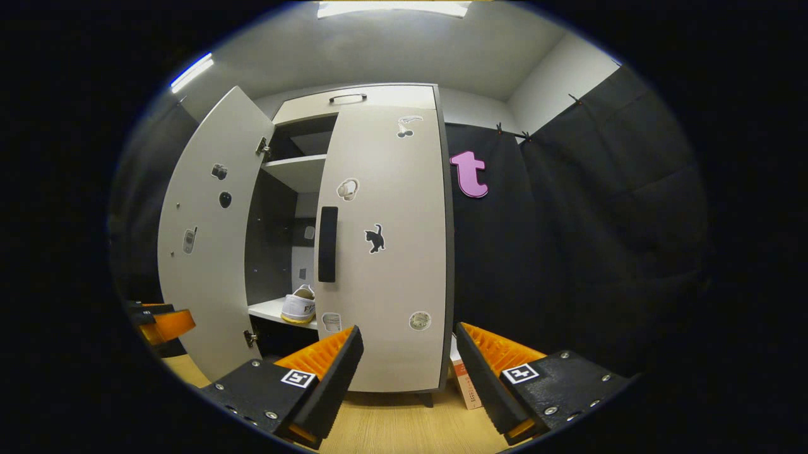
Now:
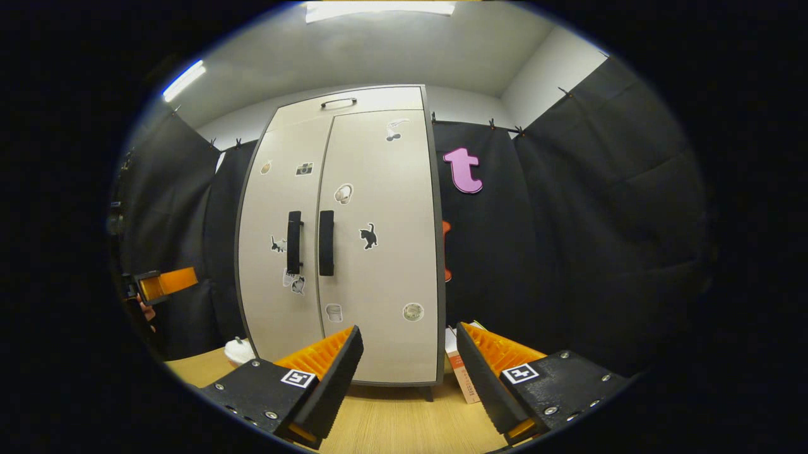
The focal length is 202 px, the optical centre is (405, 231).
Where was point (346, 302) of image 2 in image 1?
[347, 311]
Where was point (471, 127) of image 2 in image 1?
[478, 130]
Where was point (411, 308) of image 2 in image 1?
[418, 317]
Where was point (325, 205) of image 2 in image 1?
[327, 200]
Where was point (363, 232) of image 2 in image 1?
[369, 233]
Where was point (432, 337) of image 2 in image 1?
[437, 345]
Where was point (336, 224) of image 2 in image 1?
[340, 222]
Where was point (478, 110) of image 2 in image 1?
[484, 114]
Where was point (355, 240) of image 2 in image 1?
[359, 242]
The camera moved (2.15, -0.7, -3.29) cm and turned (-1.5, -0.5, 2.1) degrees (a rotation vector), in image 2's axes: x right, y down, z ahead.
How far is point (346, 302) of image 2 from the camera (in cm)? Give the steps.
Match in image 1: (347, 311)
Lens distortion: too large to triangulate
Estimated depth ~ 39.5 cm
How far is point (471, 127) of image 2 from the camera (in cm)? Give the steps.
Match in image 1: (478, 130)
Lens distortion: too large to triangulate
Estimated depth ~ 99.9 cm
